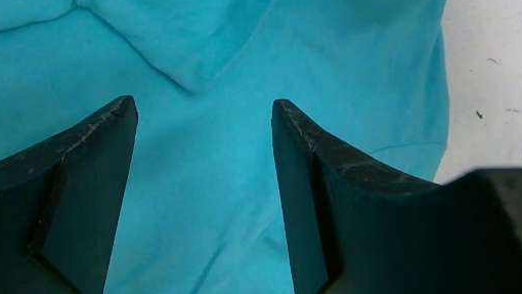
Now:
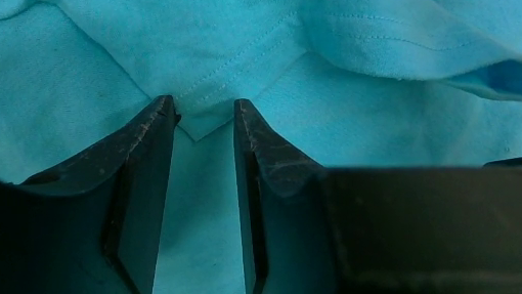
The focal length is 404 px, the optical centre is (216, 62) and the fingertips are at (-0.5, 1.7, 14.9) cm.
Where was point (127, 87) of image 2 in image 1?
[140, 65]
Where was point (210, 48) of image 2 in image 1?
[197, 29]
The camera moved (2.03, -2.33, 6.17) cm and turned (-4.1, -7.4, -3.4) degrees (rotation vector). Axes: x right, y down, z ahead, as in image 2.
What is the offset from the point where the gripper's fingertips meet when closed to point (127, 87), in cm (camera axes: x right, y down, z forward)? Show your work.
In image 1: (140, 65)
Lens distortion: small
Without the rotation = (140, 65) rotated by (4.1, 7.4, 3.4) degrees = (194, 33)
Parallax in x = 194 - 127 = 67 px
Pixels from centre = 194 - 216 = -22 px
Depth = (focal length × move right - pixels from centre × move ahead) / parallax = (404 × 2.03 - (-22) × 6.17) / 67 = (820.12 - (-135.74)) / 67 = 955.86 / 67 = 14.3 cm
Right of the camera = (x - centre x) × depth / focal length = (127 - 216) × 14.3 / 404 = -3.2 cm
Down from the camera = (y - centre y) × depth / focal length = (87 - 62) × 14.3 / 404 = 0.9 cm
Offset = (right, down, depth) - fingertips = (-3.2, 0.9, 14.3) - (-0.5, 1.7, 14.9) = (-2.7, -0.8, -0.6) cm
Between the fingers? maybe
